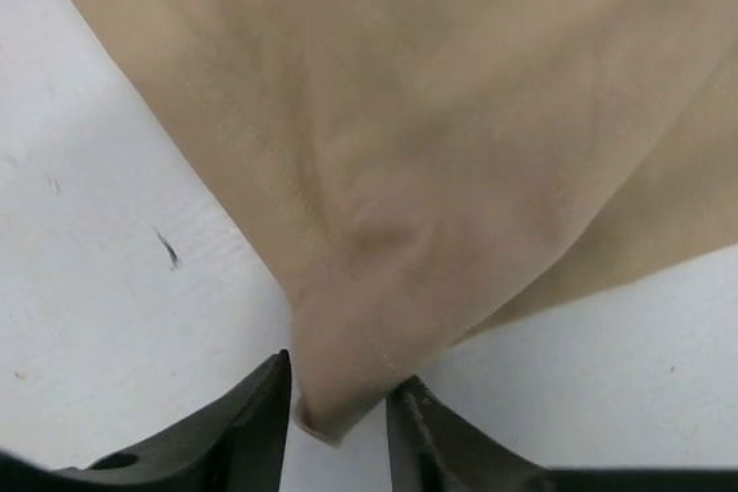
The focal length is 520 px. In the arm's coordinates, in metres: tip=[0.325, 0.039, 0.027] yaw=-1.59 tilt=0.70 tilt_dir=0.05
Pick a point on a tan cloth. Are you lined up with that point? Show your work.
Tan cloth: pixel (411, 145)
Spot straight below the gripper: (339, 365)
Error right in the image ~ 0.020 m
Error up in the image ~ 0.063 m
Image right, in the arm's axes = (cos(yaw), sin(yaw)) = (cos(-1.59), sin(-1.59)) = (-0.019, -1.000)
Image up, in the arm's axes = (-sin(yaw), cos(yaw)) = (1.000, -0.019)
Move = error right * image right + error up * image up = 0.020 * (-0.019, -1.000) + 0.063 * (1.000, -0.019) = (0.063, -0.021) m
Goal = tip + move = (0.325, 0.039) + (0.063, -0.021) = (0.388, 0.018) m
Length of the move = sqrt(0.063**2 + (-0.021)**2) = 0.066 m
Lined up (within 0.02 m)? 0.066 >= 0.02, so no
